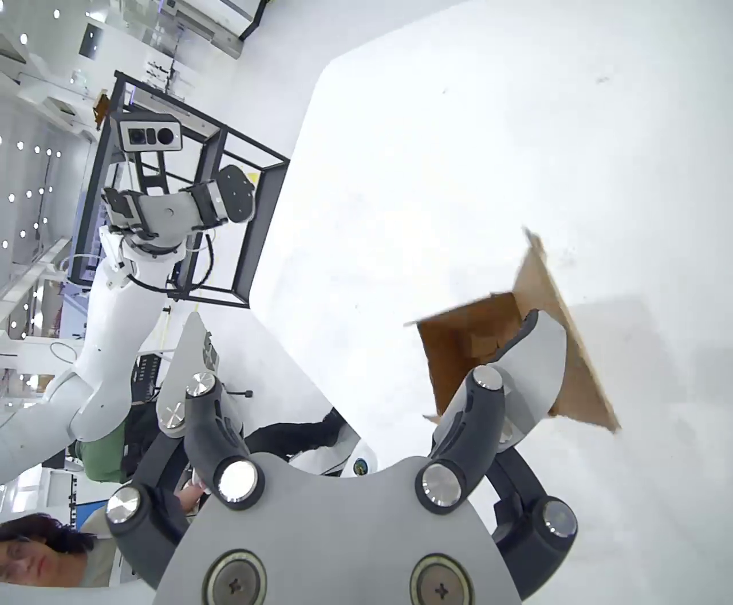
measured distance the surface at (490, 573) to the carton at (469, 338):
245mm
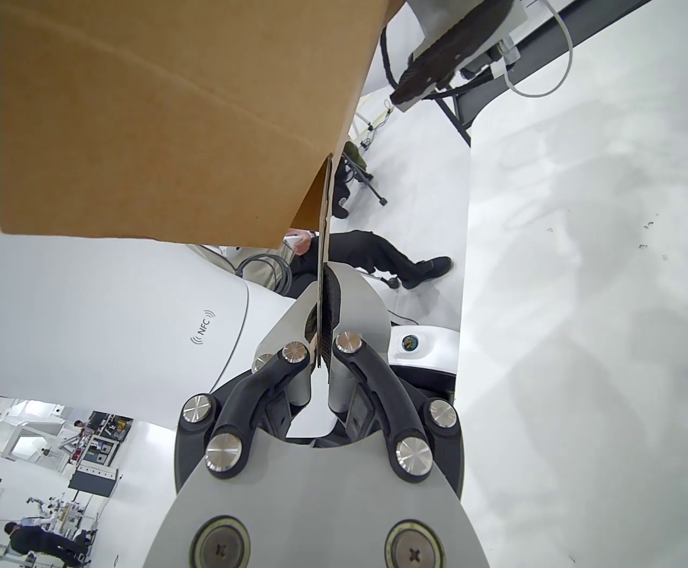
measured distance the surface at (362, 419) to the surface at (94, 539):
4520mm
